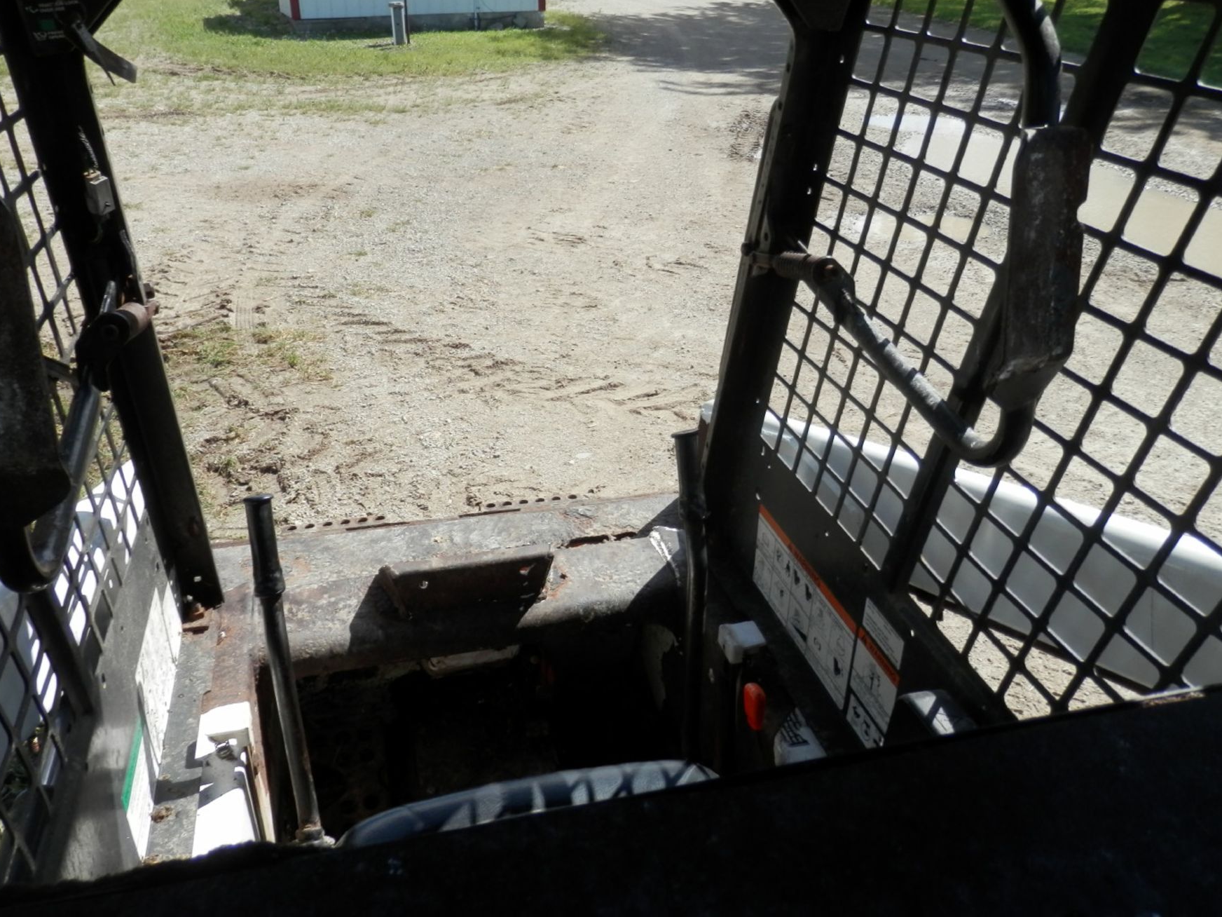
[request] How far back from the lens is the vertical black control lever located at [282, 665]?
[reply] Looks like 147 cm.
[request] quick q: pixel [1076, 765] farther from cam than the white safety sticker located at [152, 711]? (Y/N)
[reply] N
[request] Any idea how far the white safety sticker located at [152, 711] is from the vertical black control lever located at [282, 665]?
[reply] I get 16 cm.
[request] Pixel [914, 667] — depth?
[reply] 133 cm or so.
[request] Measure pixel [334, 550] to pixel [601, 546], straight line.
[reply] 39 cm or so.
